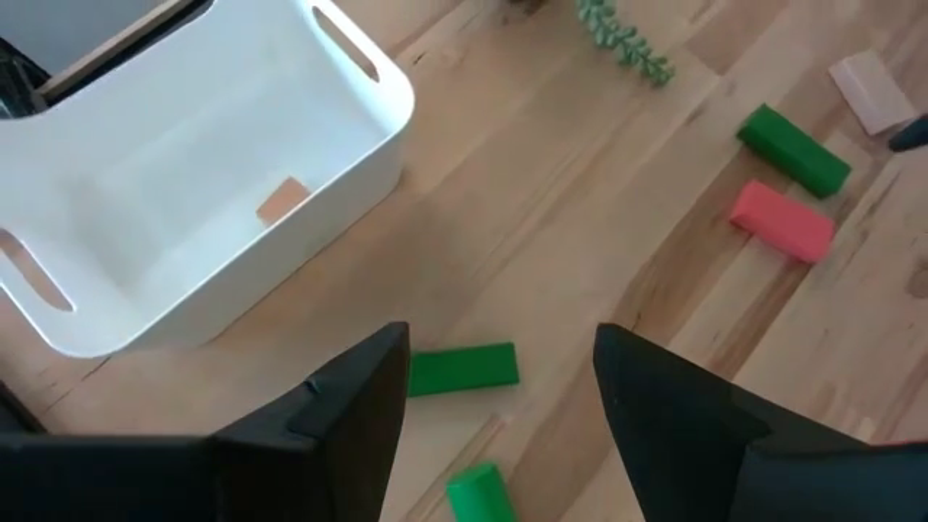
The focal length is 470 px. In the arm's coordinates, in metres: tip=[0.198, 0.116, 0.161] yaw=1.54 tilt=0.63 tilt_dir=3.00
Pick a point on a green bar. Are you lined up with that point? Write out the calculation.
Green bar: at (461, 369)
Spot straight below the gripper: (462, 377)
Gap right in the image ~ -0.001 m
Gap up in the image ~ 0.005 m
Image right, in the arm's axes = (cos(yaw), sin(yaw)) = (cos(1.54), sin(1.54)) = (0.031, 1.000)
Image up, in the arm's axes = (-sin(yaw), cos(yaw)) = (-1.000, 0.031)
Move = gap right * image right + gap up * image up = -0.001 * (0.031, 1.000) + 0.005 * (-1.000, 0.031) = (-0.005, -0.001) m
New position = tip + move = (0.198, 0.116) + (-0.005, -0.001) = (0.193, 0.115) m
Length of the move = sqrt((-0.005)**2 + (-0.001)**2) = 0.005 m
Lined up (within 0.02 m)? 0.005 < 0.02, so yes
